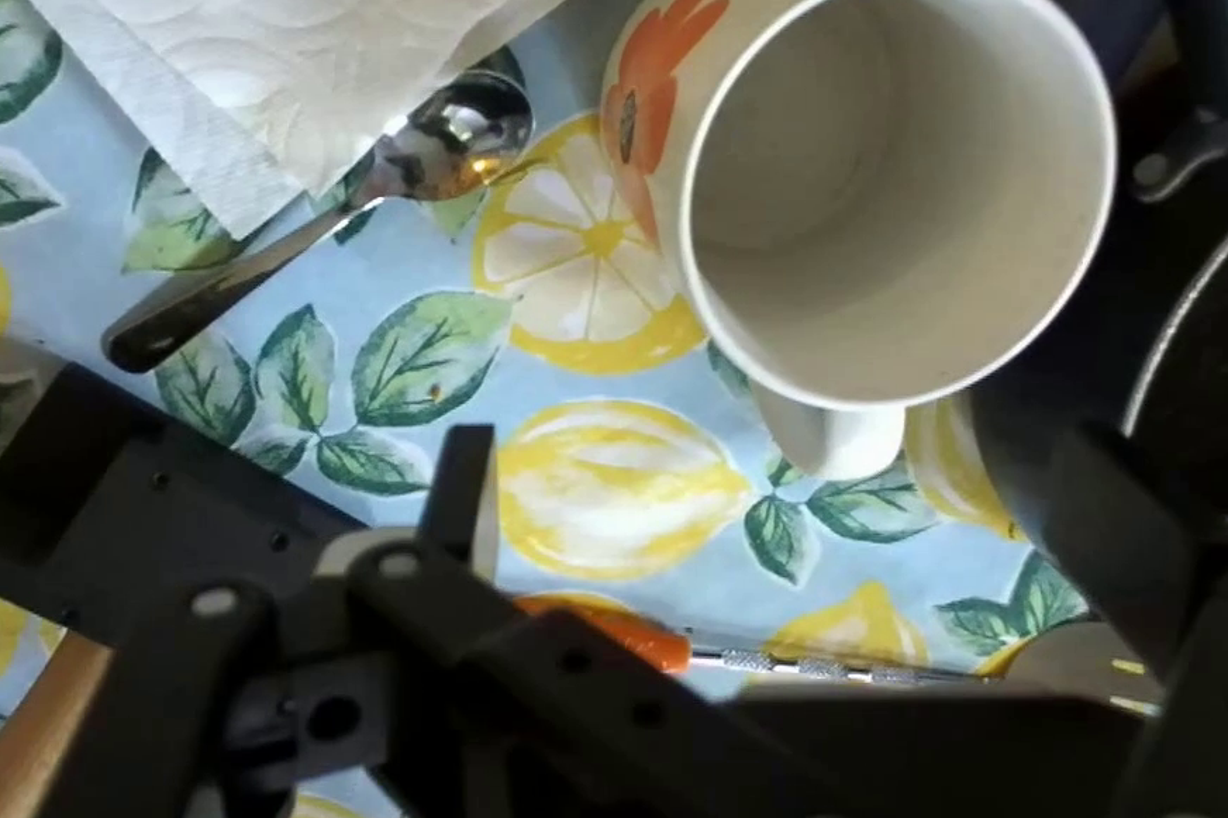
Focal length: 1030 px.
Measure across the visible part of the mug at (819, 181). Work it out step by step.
Physical size ≈ 7.8 cm
Edges: (677, 275), (1067, 18)
Size in pixels = √((1067 - 677)² + (275 - 18)²) = 467 px
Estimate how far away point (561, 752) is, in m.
0.083
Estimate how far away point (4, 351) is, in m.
0.272
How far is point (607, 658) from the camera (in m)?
0.091
